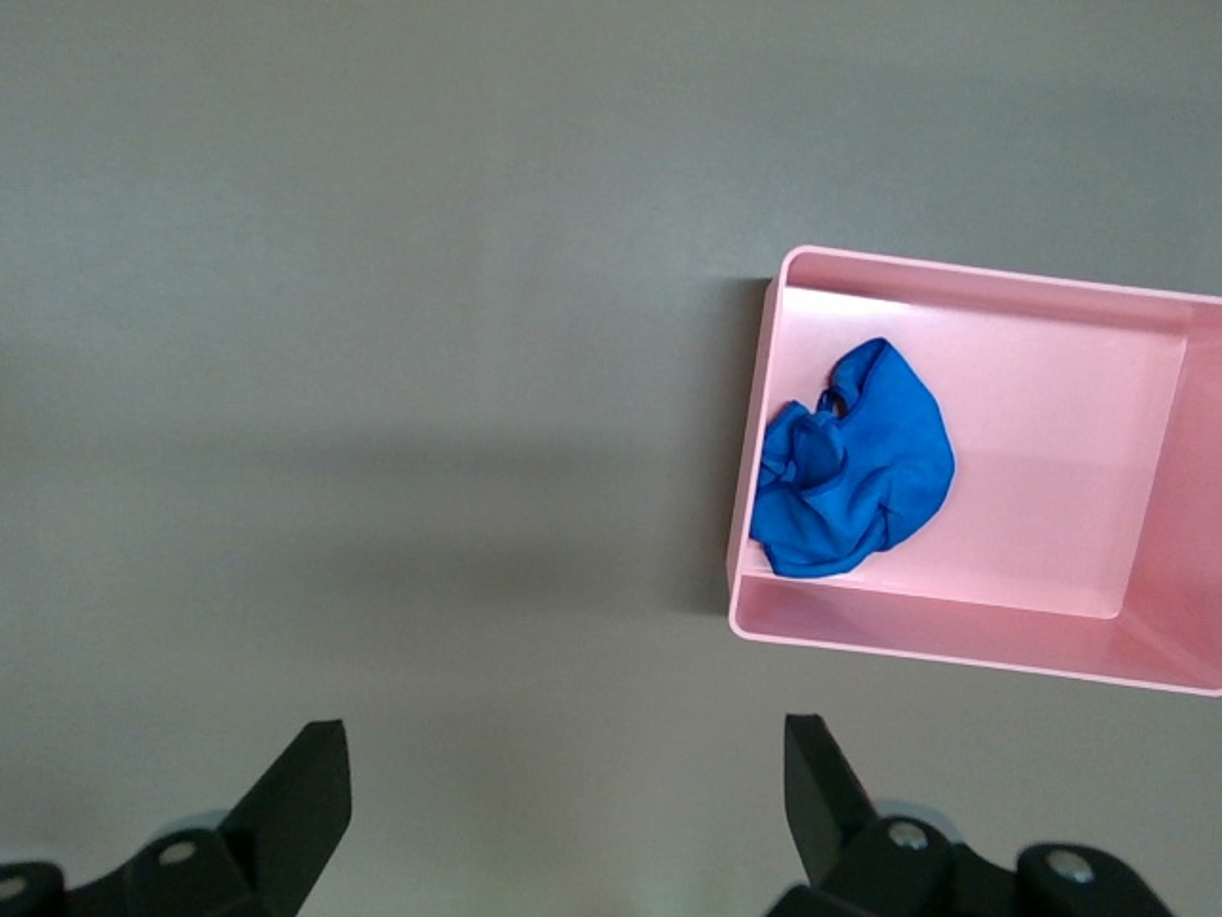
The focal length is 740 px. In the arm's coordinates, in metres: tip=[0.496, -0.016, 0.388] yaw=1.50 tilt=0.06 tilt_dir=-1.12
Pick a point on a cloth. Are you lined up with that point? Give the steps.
Cloth: pixel (854, 463)
Where the gripper would land: (622, 464)
Error right in the picture ≈ 0.164 m
Error up in the picture ≈ 0.004 m
Picture right, in the arm's axes = (cos(yaw), sin(yaw)) = (cos(1.50), sin(1.50)) = (0.071, 0.997)
Picture up, in the arm's axes = (-sin(yaw), cos(yaw)) = (-0.997, 0.071)
Move = error right · picture right + error up · picture up = 0.164 · (0.071, 0.997) + 0.004 · (-0.997, 0.071) = (0.008, 0.164) m
New position = tip + move = (0.496, -0.016) + (0.008, 0.164) = (0.504, 0.148) m
Length of the move = √(0.008² + 0.164²) = 0.164 m
Lined up (within 0.02 m)? 0.164 ≥ 0.02, so no
